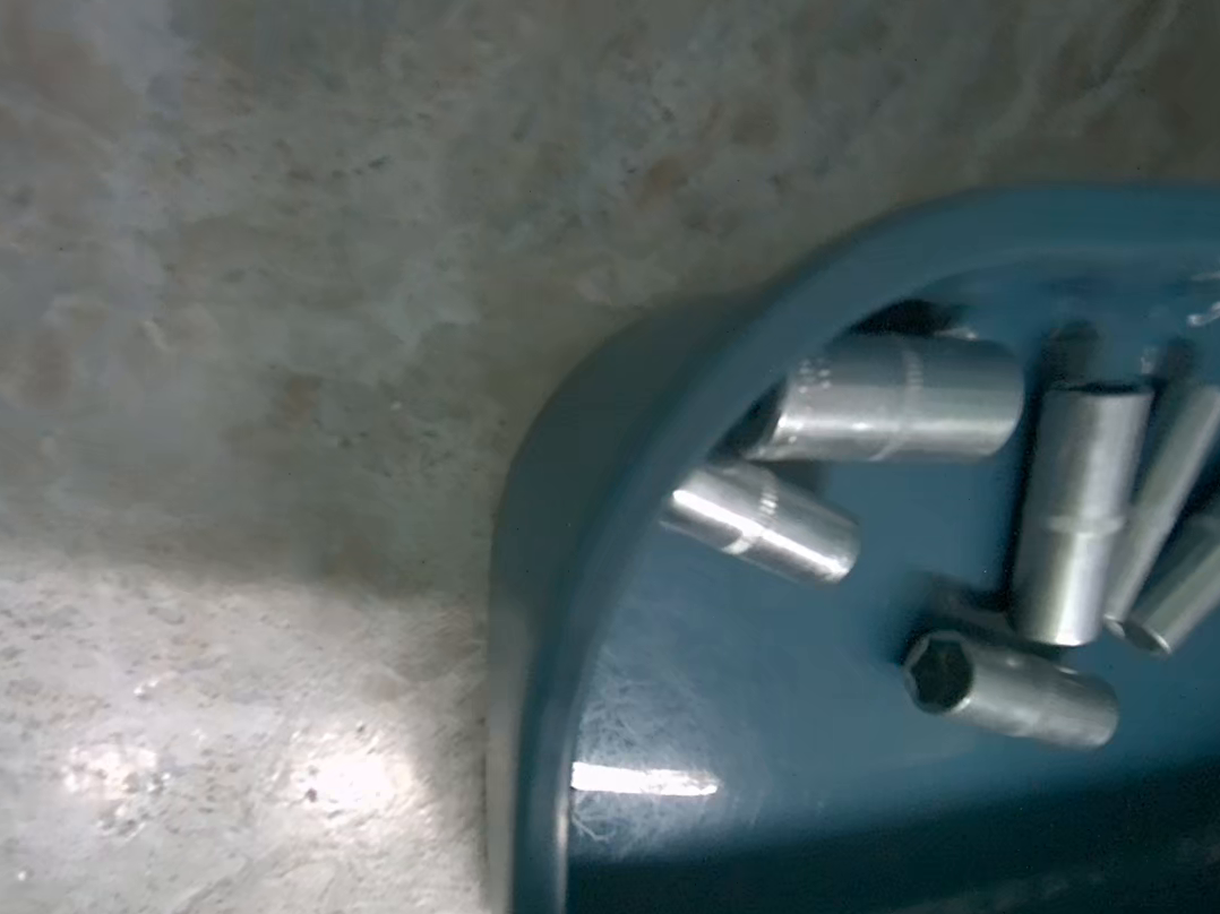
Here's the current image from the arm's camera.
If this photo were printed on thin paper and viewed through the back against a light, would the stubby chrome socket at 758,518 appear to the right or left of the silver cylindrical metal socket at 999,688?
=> Right
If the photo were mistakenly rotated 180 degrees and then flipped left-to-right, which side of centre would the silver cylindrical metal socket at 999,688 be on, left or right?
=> Right
